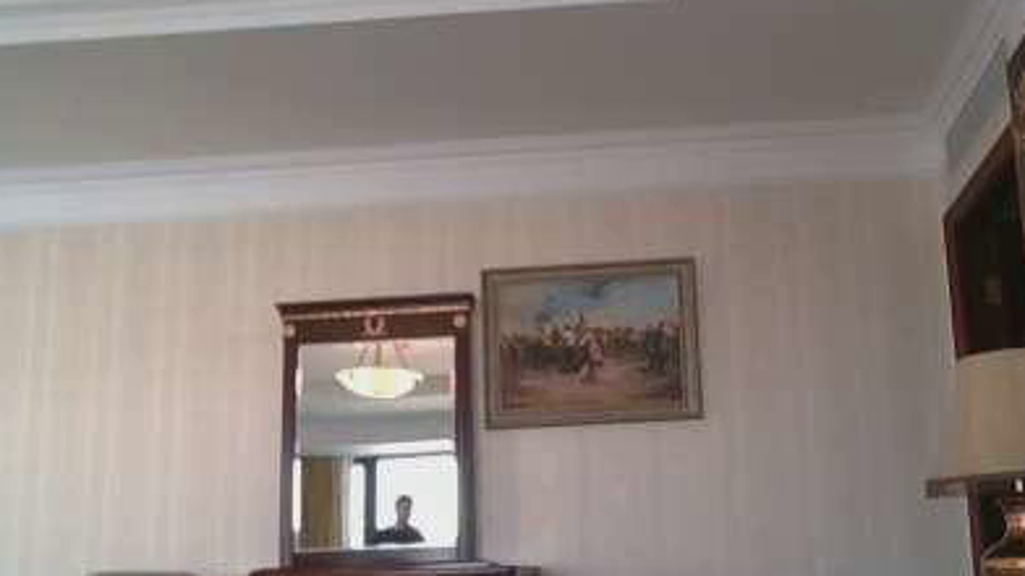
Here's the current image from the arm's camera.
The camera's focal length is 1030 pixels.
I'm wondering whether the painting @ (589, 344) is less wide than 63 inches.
Yes.
